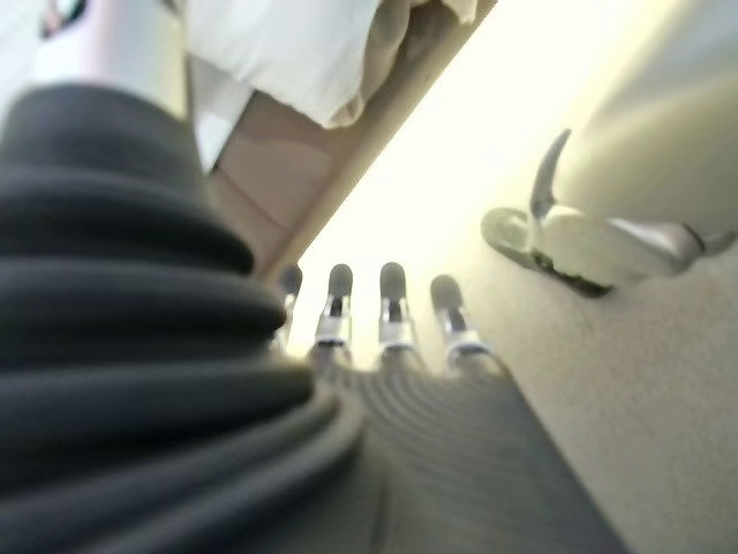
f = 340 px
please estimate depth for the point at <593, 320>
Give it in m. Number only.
0.444
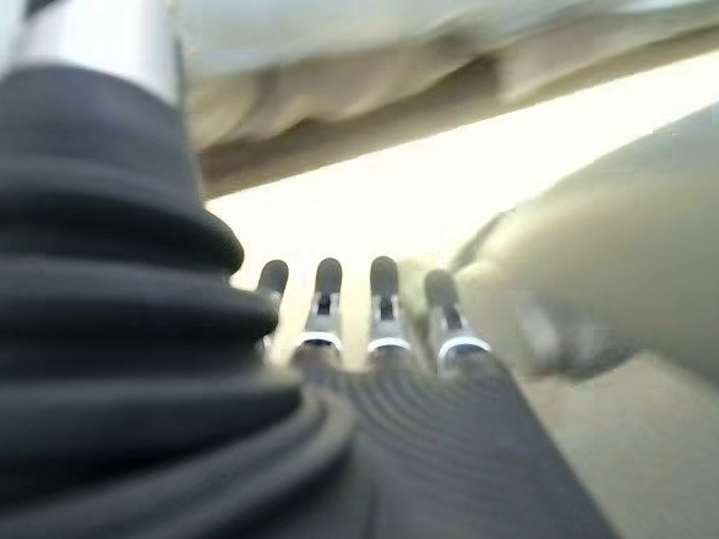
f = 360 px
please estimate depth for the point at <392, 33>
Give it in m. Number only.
0.287
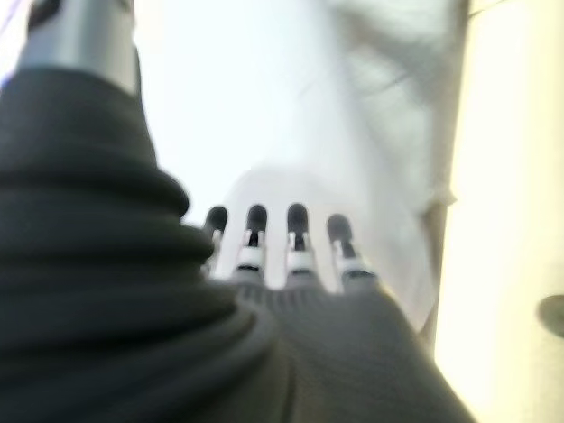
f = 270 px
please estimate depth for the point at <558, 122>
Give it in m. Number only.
0.498
